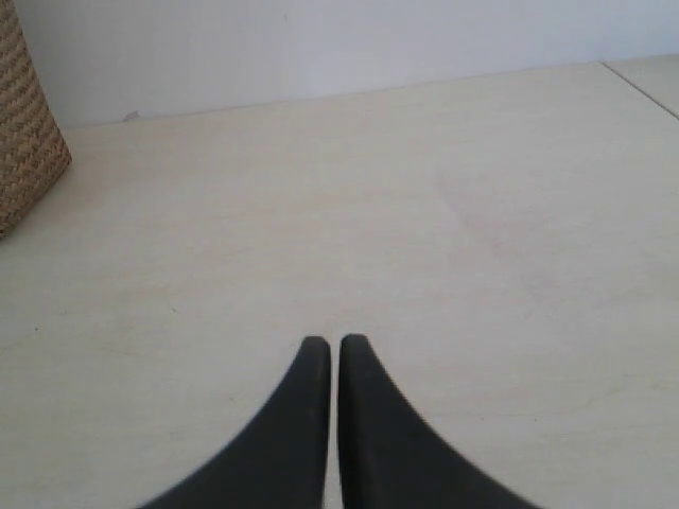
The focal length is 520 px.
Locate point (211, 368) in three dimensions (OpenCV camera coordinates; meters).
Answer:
(-0.076, 0.083, 0.319)

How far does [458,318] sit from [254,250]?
169 mm

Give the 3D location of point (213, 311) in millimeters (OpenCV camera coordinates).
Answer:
(-84, 55, 359)

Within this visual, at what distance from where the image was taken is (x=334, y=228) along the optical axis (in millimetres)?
423

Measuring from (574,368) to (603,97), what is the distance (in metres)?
0.387

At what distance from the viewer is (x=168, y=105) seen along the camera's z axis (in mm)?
631

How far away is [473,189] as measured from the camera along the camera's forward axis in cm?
45.0

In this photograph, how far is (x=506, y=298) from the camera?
342 mm

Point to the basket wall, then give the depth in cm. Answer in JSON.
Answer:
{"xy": [22, 126], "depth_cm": 46.0}

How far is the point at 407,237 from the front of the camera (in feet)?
1.328

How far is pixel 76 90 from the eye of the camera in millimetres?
608

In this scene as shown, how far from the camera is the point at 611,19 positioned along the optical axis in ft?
2.066

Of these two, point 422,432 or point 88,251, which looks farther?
point 88,251

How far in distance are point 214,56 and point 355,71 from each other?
166mm

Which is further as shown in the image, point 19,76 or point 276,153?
point 276,153

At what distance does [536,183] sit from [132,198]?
36.6cm

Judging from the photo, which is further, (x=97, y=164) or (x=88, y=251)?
(x=97, y=164)

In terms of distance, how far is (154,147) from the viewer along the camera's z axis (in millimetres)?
577
